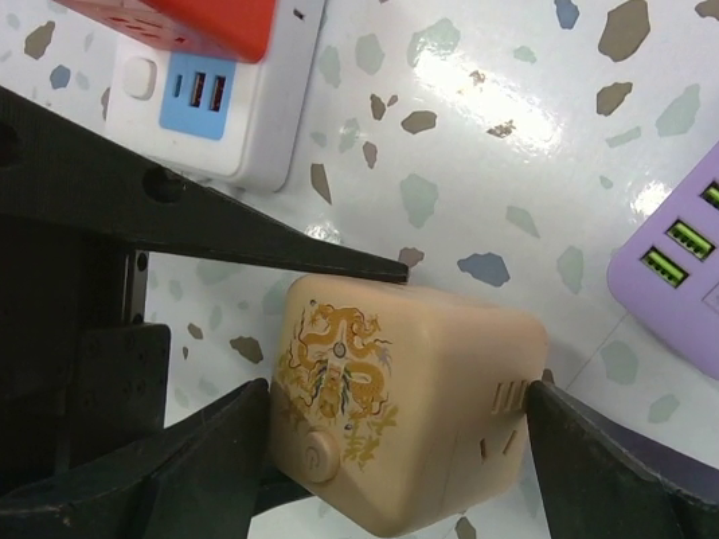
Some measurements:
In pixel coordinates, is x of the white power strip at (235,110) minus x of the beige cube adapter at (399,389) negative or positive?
negative
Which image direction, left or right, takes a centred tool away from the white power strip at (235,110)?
right
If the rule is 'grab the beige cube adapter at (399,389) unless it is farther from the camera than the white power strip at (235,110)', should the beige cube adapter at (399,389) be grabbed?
yes
